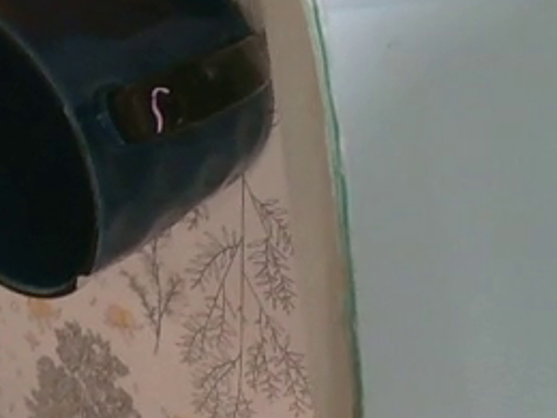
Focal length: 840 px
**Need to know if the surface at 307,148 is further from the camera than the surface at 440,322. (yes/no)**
no

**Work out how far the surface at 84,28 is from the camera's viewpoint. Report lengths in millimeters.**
233mm

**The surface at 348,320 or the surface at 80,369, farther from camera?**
the surface at 80,369

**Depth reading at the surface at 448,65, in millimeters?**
101mm

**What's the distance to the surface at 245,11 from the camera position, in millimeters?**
279mm

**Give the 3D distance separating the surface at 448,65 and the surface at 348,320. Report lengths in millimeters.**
34mm

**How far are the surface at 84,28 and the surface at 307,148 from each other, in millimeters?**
162mm

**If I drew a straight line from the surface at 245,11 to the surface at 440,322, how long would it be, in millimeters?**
192mm

